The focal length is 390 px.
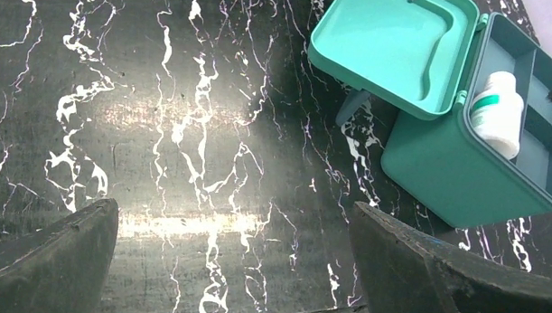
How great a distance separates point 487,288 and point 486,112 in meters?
0.385

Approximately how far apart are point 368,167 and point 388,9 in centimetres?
19.6

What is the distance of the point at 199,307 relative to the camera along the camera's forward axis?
33.8 centimetres

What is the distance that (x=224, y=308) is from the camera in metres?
0.348

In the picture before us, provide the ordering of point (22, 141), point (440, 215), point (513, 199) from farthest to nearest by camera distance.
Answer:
point (440, 215)
point (513, 199)
point (22, 141)

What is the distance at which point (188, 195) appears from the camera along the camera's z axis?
370mm

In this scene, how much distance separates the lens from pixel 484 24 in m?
0.483

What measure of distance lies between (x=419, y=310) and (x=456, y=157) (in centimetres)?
36.9

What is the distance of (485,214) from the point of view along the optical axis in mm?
470

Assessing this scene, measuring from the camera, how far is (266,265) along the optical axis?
15.07 inches

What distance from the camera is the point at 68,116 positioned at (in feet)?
1.120

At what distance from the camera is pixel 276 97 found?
1.522 feet

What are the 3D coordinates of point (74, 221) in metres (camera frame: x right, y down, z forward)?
(-0.060, 0.019, 0.111)

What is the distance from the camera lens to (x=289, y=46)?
503mm

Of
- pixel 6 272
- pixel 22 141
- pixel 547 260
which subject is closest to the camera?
pixel 6 272

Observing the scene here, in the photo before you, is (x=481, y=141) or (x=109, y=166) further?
(x=481, y=141)

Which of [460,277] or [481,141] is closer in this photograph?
[460,277]

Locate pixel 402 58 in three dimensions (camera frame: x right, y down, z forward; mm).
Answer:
(143, -112, 464)

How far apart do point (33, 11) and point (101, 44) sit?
0.070 meters

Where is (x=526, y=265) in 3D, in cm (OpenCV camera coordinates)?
(34.2, 15.0, 56.4)

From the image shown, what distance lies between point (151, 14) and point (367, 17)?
253mm

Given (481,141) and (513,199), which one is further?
(513,199)

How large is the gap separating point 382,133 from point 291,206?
18.1 cm
